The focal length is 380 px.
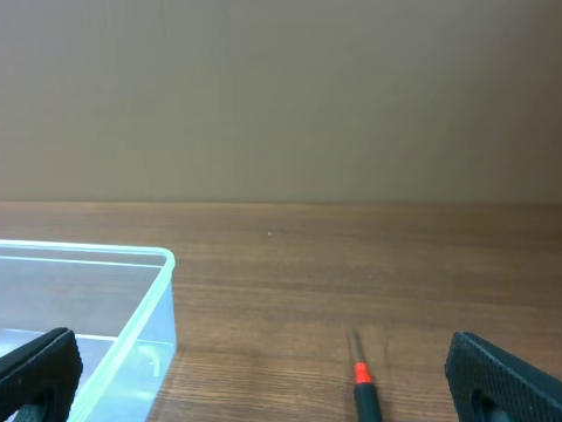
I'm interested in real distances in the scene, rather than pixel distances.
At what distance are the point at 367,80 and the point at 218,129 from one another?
238 millimetres

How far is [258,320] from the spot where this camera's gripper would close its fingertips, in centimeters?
29.8

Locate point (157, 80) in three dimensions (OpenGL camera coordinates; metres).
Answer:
(-0.191, 0.202, -0.577)

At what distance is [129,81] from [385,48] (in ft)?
1.271

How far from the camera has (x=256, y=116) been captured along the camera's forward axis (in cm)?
59.2

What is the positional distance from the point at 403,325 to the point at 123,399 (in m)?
0.259

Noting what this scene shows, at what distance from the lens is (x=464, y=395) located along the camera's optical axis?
8.9cm

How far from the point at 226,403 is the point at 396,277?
24.4cm

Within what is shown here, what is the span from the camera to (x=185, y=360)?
336mm

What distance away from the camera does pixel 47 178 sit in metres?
0.663

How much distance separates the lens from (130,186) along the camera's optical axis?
0.659 metres

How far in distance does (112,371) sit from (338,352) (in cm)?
20.4

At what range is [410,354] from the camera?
13.39 inches

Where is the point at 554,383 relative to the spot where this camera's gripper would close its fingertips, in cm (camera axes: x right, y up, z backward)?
(5.3, 0.4, 2.6)

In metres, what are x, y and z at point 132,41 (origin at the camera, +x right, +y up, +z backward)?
(-0.221, 0.253, -0.554)

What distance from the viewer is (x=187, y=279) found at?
0.447m

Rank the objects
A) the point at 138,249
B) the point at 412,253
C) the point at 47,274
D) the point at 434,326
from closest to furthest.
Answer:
the point at 138,249
the point at 47,274
the point at 434,326
the point at 412,253

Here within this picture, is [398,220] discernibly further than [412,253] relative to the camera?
Yes

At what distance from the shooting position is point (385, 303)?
1.331ft

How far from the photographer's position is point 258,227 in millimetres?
563

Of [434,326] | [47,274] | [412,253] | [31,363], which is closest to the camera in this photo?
[31,363]

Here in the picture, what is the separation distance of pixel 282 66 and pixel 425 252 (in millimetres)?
329

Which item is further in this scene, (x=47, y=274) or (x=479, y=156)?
(x=479, y=156)

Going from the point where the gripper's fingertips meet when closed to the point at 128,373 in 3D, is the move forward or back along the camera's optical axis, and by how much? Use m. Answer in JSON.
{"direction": "forward", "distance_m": 0.143}

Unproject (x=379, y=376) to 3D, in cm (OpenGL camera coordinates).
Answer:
(8.2, -13.8, -31.9)

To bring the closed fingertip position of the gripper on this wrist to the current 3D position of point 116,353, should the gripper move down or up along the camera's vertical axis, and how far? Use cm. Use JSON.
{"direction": "down", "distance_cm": 4.7}

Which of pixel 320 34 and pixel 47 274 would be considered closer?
pixel 47 274
